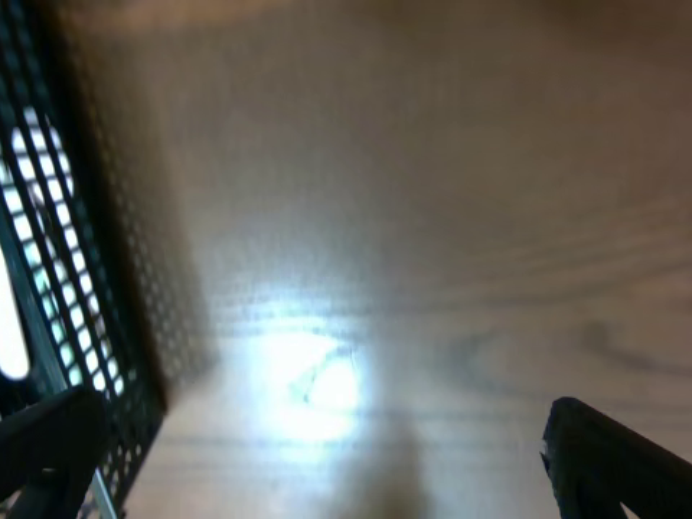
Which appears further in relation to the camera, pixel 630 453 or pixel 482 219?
pixel 482 219

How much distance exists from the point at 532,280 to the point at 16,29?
284mm

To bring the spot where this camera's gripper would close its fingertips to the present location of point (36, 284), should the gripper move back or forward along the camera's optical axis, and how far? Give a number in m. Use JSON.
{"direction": "forward", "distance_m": 0.093}

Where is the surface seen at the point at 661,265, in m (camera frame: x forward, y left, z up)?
(0.248, -0.162, -0.003)

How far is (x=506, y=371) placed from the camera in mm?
272

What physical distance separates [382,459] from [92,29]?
297 mm

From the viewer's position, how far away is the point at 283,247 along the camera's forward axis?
26.0cm

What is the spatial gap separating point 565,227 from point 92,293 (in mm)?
248

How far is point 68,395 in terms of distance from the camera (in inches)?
3.39

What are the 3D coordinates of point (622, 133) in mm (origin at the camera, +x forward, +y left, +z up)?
(230, -133, 61)

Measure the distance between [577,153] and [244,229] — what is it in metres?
0.18

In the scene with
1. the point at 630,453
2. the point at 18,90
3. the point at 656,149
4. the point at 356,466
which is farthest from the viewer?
the point at 356,466

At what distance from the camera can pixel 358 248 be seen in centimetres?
25.7

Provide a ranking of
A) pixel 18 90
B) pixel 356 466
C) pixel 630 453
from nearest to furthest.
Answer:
pixel 630 453 < pixel 18 90 < pixel 356 466

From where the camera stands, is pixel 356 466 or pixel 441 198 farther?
pixel 356 466

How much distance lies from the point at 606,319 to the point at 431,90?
154 millimetres

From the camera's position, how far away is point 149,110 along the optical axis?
24.4 centimetres

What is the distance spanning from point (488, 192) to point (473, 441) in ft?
0.50

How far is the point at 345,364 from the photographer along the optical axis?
27.9 centimetres

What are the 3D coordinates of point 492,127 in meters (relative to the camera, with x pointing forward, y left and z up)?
(0.234, -0.072, 0.065)

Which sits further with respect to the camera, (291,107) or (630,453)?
(291,107)

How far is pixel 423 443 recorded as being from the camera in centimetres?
29.1

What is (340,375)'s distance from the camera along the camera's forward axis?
0.924 ft

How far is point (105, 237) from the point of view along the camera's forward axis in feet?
0.85

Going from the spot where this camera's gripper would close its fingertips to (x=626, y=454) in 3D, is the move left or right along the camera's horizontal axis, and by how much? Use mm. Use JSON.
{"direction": "right", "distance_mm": 48}

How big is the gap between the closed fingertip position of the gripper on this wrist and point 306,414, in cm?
20.7

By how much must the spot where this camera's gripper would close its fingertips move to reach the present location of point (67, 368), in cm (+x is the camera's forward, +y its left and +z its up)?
(10.8, 12.0, -1.5)
